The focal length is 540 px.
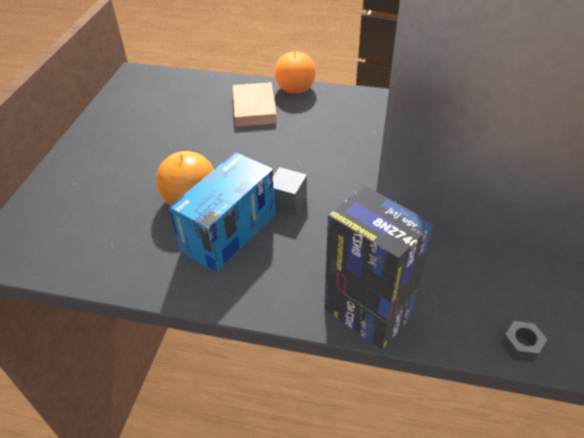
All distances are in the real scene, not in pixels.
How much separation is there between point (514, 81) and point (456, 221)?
21.6 centimetres

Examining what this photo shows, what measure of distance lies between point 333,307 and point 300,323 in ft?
0.143

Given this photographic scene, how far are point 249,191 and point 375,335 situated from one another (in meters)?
0.235

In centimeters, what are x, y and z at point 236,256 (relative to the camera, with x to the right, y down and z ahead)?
(-7.3, 5.0, 71.8)

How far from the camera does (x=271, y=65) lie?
8.179ft

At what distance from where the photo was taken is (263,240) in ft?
2.419

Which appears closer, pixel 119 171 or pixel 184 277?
pixel 184 277

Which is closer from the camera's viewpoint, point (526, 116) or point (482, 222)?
point (526, 116)

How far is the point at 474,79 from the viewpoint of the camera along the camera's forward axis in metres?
0.574

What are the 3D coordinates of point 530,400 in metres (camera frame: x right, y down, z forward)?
(0.597, 0.453, 1.350)

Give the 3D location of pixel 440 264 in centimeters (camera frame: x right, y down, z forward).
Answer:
(19.3, 5.9, 70.2)

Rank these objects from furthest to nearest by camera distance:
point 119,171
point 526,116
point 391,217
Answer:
point 119,171 → point 526,116 → point 391,217

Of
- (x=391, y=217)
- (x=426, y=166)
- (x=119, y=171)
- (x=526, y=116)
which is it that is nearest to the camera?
(x=391, y=217)

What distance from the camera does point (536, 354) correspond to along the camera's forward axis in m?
0.590

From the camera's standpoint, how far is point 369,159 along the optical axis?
0.852m

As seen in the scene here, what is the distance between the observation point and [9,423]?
1336mm

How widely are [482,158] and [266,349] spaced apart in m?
0.975

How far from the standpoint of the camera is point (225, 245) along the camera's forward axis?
2.268ft

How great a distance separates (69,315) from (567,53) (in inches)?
35.71

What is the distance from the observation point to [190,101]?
974 mm

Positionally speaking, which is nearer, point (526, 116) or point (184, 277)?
point (526, 116)

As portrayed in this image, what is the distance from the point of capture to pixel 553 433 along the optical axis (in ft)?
4.235
